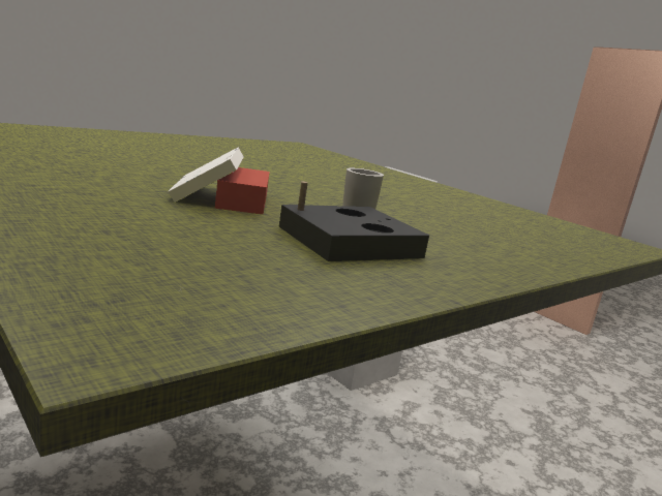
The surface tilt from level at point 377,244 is 90 deg.
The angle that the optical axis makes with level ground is 17 deg.
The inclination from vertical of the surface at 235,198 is 0 deg.
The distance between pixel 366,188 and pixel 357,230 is 15 cm.
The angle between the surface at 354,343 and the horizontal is 90 deg.
